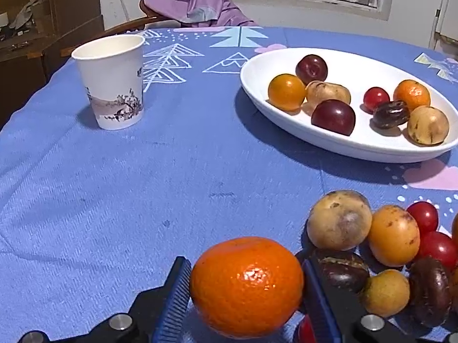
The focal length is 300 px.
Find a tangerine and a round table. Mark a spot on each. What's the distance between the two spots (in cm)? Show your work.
Tangerine: pixel (247, 294), depth ≈ 9.9 cm
Round table: pixel (77, 210), depth ≈ 20.0 cm
Difference across the image ≈ 12.7 cm
Depth difference = 20.0 - 9.9 = 10.1 cm
Total distance = √(difference across the image² + depth difference²) = √(12.7² + 10.1²) = 16.2 cm
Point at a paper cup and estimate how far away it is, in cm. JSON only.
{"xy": [112, 87], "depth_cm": 25.1}
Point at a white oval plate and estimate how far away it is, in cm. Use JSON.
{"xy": [353, 146], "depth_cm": 22.0}
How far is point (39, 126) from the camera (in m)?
0.278
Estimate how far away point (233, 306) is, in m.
0.099
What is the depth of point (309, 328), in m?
0.134
